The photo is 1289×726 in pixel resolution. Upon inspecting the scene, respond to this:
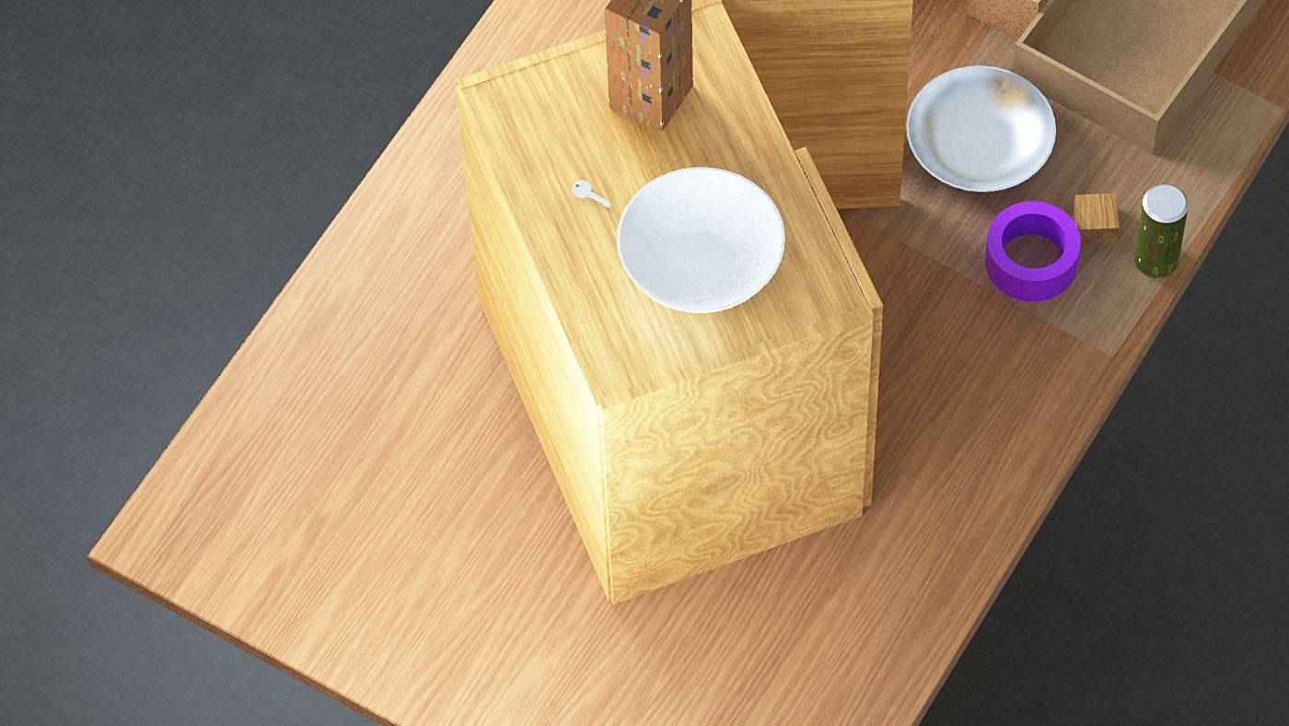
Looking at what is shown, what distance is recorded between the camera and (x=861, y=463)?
4707 mm

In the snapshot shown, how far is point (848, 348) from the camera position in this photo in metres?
4.463

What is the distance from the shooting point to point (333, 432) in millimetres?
4888

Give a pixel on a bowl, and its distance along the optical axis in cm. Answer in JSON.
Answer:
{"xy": [701, 240], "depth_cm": 446.4}

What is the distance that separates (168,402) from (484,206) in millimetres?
1294

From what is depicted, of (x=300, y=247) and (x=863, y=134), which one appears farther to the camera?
(x=300, y=247)

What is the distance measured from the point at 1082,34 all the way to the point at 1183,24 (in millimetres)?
126

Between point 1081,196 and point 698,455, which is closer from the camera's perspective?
point 698,455

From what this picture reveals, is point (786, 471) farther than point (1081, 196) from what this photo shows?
No

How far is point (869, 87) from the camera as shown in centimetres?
479.1

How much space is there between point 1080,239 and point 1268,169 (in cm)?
108.6

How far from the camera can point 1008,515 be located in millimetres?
4817

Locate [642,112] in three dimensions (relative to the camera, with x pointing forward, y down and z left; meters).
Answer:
(4.525, -0.270, 0.002)

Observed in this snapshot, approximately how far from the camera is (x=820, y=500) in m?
4.747

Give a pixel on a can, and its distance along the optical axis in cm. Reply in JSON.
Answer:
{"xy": [1161, 230], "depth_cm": 487.0}

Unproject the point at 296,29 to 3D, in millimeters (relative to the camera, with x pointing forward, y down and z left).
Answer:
(6148, -489, 512)

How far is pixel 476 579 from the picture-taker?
4790mm

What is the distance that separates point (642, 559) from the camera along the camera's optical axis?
470.1cm

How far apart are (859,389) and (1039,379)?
42.1 cm
